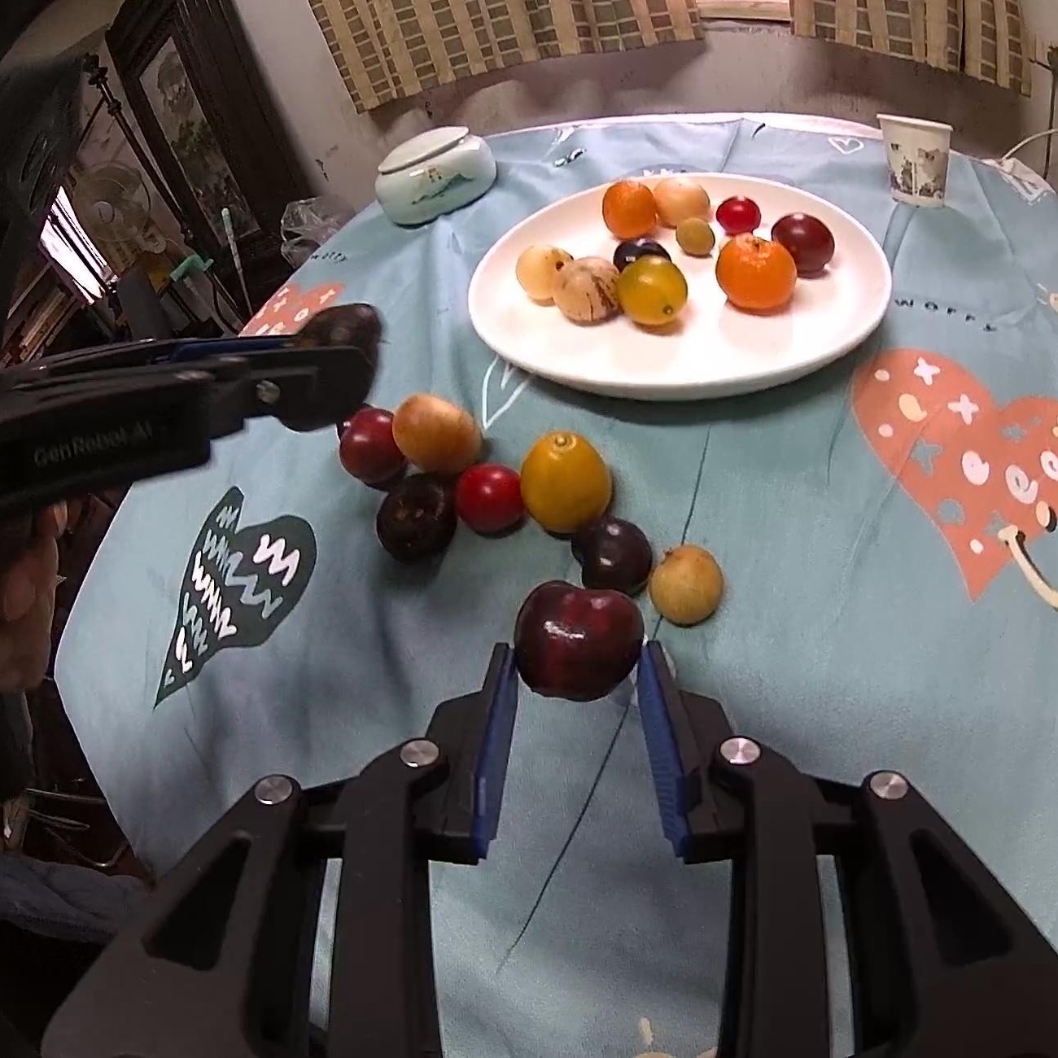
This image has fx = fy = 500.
(1) Is the dark red fruit near (576, 637) located up or down from the plate near (720, 351), as seen in the picture?
[A] down [B] up
Solution: A
(2) Hey, can you tell me whether the plate near (720, 351) is closer to the camera or farther from it than the dark red fruit near (576, 637)?
[A] closer [B] farther
Solution: B
(3) Assess: is the dark red fruit near (576, 637) too wide for a finger spread of 50mm?
[A] Yes [B] No
Solution: B
(4) Should the plate near (720, 351) go left or right if it is to be horizontally centred in this photo?
[A] right [B] left
Solution: B
